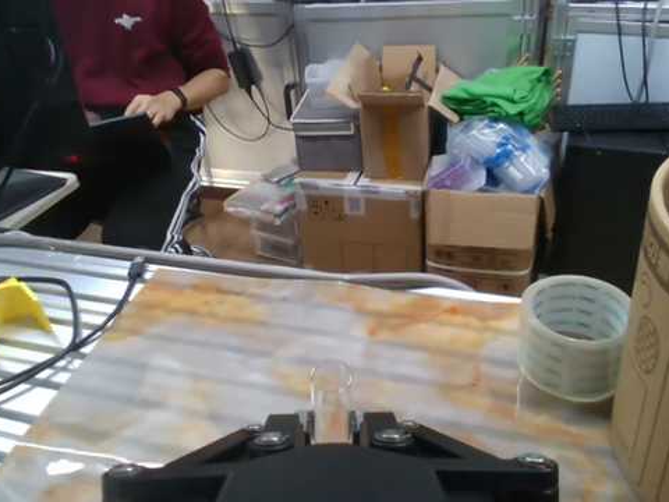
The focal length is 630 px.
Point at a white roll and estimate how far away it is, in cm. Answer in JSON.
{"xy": [576, 307], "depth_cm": 57.1}
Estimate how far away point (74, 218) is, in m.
1.428
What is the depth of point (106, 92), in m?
1.609
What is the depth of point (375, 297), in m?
0.658
